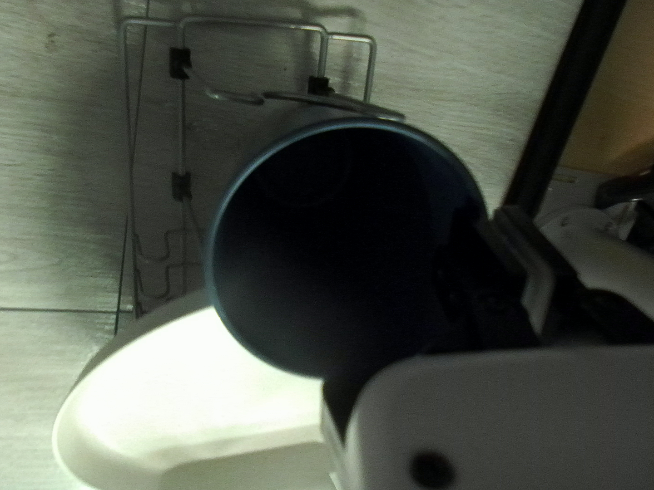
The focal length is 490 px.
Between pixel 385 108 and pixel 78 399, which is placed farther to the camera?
pixel 385 108

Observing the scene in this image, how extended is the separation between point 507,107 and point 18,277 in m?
0.380

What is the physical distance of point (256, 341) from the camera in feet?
0.541

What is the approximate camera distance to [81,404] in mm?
263

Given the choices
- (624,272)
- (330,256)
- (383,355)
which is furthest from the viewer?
(624,272)

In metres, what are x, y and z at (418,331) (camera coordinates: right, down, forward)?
(0.033, 0.031, 0.180)

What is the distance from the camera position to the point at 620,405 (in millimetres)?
78

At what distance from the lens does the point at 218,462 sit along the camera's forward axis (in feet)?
1.214

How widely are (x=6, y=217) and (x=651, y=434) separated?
1.101ft

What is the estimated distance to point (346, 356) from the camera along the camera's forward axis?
177 mm

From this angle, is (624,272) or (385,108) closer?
(385,108)

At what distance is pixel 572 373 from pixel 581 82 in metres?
0.377

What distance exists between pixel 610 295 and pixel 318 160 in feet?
0.618

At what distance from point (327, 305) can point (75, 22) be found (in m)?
0.215

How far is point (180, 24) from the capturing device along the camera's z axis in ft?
0.922

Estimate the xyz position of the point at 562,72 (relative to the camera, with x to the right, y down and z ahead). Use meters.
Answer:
(0.182, -0.134, 0.394)

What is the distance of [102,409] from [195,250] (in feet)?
0.399

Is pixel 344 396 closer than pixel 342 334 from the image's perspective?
Yes

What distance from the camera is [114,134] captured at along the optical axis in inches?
11.68

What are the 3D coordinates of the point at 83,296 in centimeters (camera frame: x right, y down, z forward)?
(-17.3, 3.7, 33.6)

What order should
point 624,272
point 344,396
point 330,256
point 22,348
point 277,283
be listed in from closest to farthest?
point 344,396 < point 277,283 < point 330,256 < point 22,348 < point 624,272

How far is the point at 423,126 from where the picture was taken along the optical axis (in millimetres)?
374

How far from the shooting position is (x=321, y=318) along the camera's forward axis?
7.67 inches
